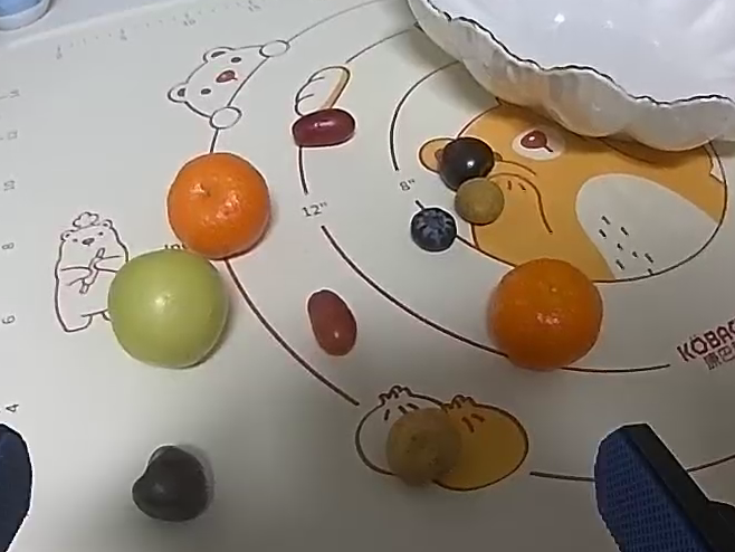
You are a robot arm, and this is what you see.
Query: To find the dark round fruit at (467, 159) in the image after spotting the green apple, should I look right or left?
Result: Right.
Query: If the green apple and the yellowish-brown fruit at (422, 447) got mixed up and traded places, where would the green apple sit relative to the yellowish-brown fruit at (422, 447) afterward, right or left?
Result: Right.
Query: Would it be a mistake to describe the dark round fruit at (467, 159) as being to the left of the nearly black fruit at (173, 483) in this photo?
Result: Yes.
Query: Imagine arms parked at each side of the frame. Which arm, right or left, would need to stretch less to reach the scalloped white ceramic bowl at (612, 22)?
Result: Right.
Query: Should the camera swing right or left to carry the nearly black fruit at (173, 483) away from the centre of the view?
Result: Right.
